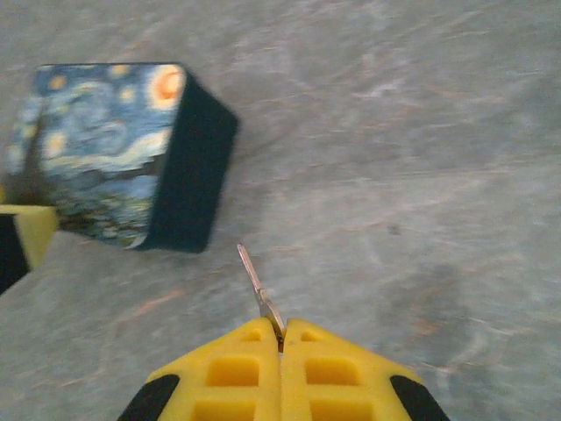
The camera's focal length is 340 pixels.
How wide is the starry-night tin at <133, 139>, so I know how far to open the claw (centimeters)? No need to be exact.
Maybe 13 cm.
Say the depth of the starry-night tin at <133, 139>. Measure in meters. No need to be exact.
It's 0.23 m away.
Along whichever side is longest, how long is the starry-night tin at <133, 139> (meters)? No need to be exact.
Approximately 0.18 m.
